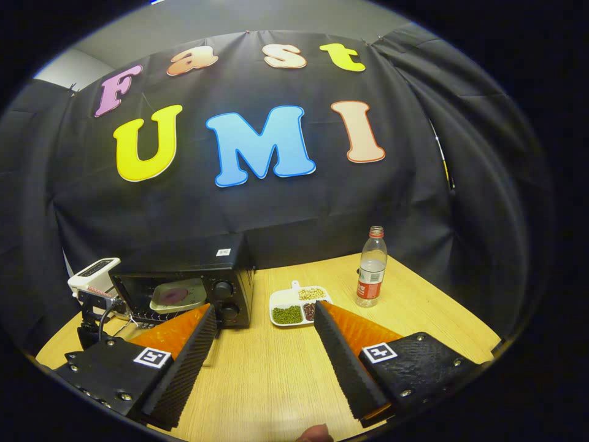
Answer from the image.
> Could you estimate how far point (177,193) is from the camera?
55.0 cm
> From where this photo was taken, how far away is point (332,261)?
69.5 cm
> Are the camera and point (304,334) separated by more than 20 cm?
yes
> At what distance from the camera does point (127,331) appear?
29.9 cm
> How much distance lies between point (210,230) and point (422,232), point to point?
82.6 cm
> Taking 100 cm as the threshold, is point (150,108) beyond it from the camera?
no
